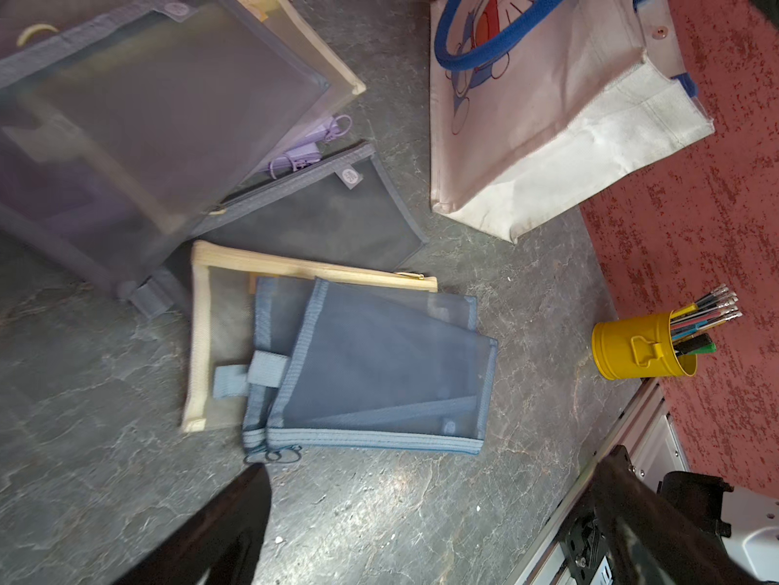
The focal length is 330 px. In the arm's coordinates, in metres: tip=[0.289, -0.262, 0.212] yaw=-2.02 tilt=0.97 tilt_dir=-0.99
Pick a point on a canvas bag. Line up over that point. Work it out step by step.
Canvas bag: pixel (545, 123)
Where the gripper would land: (282, 436)
Error right in the picture ~ 0.154 m
Error up in the picture ~ 0.238 m
Picture right, in the arm's axes = (cos(yaw), sin(yaw)) = (cos(-2.02), sin(-2.02)) = (-0.434, -0.901)
Picture up, in the arm's axes = (-sin(yaw), cos(yaw)) = (0.901, -0.434)
Move = error right * picture right + error up * picture up = 0.154 * (-0.434, -0.901) + 0.238 * (0.901, -0.434) = (0.148, -0.242) m
Target = tip + move = (0.289, -0.262) + (0.148, -0.242) = (0.437, -0.504) m
Length of the move = sqrt(0.148**2 + (-0.242)**2) = 0.284 m
Lined up already (within 0.02 m)? 0.284 >= 0.02, so no
